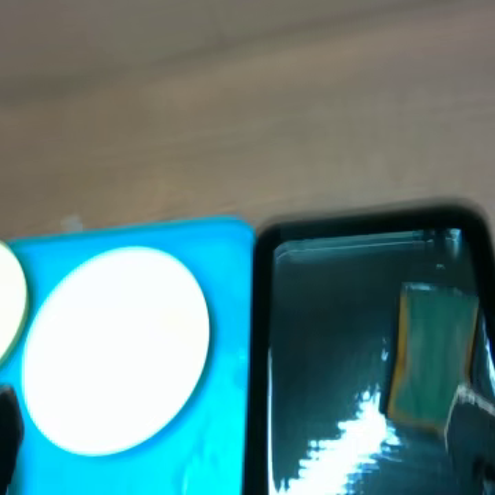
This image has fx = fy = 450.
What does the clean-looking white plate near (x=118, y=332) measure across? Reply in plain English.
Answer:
186 mm
